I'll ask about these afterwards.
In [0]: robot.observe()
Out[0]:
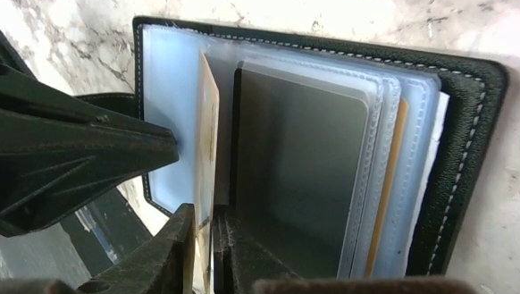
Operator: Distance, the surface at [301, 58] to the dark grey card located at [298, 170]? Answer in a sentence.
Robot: distance from the surface at [301, 58] to the dark grey card located at [298, 170] is roughly 3.5 cm
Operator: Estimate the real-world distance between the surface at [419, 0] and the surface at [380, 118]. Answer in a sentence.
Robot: The distance from the surface at [419, 0] to the surface at [380, 118] is 3.1 cm.
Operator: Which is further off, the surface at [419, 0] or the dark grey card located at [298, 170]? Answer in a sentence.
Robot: For the surface at [419, 0] versus the dark grey card located at [298, 170], the deeper object is the dark grey card located at [298, 170].
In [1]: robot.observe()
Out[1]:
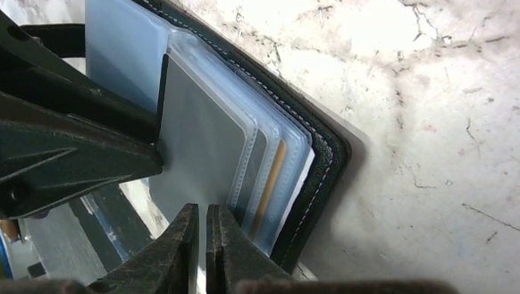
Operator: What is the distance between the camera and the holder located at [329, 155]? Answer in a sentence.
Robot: The distance from the camera to the holder located at [329, 155] is 11.2 cm.
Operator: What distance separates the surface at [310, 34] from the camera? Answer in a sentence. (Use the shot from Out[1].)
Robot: The distance from the camera to the surface at [310, 34] is 11.3 cm.
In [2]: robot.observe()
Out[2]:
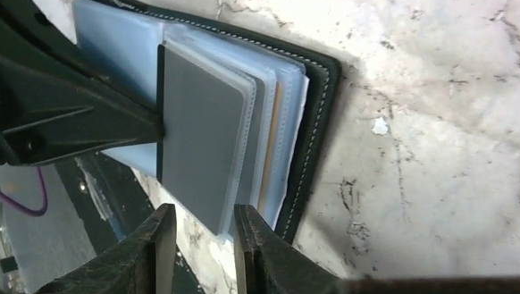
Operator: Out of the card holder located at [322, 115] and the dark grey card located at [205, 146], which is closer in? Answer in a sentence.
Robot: Of the card holder located at [322, 115] and the dark grey card located at [205, 146], nearest the camera position is the card holder.
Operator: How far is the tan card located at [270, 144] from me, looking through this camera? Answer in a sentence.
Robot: Looking through the camera, the tan card located at [270, 144] is about 15.6 cm away.
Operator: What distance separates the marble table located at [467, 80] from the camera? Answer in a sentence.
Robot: From the viewpoint of this photo, the marble table located at [467, 80] is 11.8 cm away.
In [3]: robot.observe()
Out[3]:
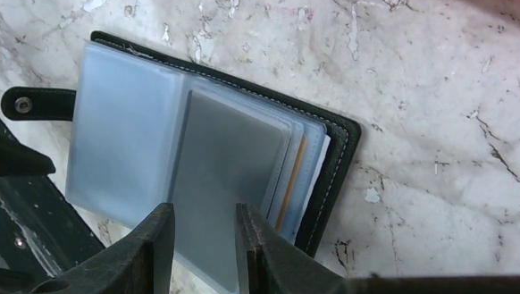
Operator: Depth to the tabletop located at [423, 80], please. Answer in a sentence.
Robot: The distance from the camera to the tabletop located at [423, 80] is 14.1 cm.
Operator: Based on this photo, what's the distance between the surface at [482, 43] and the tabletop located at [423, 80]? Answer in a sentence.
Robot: A straight line from the surface at [482, 43] to the tabletop located at [423, 80] would be 2.0 cm long.
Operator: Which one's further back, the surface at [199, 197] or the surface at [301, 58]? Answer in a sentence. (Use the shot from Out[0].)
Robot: In terms of distance to the camera, between the surface at [199, 197] and the surface at [301, 58] the larger belongs to the surface at [199, 197].
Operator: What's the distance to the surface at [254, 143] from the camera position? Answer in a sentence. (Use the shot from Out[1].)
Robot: The surface at [254, 143] sits 12.7 cm from the camera.
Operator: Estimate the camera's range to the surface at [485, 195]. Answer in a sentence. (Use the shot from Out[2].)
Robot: The surface at [485, 195] is at a depth of 11.8 cm.
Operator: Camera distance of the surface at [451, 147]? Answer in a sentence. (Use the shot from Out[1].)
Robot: Seen from the camera, the surface at [451, 147] lies at a depth of 9.3 cm.
